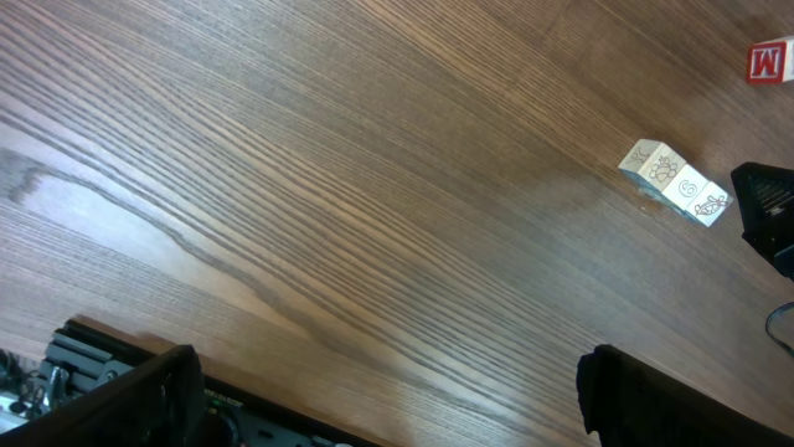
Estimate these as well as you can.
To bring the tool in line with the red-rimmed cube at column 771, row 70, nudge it right.
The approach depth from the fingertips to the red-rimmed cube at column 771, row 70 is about 26.7 cm.
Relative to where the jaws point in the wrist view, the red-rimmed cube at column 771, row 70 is 4.3 cm up.
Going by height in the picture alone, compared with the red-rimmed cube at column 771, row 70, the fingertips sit lower.
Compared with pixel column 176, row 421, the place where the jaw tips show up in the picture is higher.
